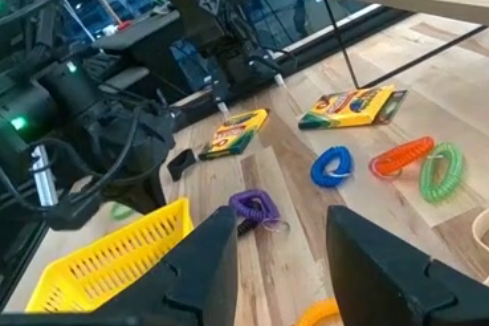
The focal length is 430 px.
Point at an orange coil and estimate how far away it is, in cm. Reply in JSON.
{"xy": [386, 164], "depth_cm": 38.3}
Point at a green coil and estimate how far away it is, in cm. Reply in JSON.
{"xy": [439, 191], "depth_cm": 32.7}
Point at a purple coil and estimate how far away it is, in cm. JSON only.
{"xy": [253, 204], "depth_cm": 42.2}
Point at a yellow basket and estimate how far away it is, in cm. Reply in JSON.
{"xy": [82, 280], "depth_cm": 40.5}
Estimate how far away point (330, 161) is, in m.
0.439
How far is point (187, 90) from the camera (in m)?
1.155
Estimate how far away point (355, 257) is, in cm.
8.3
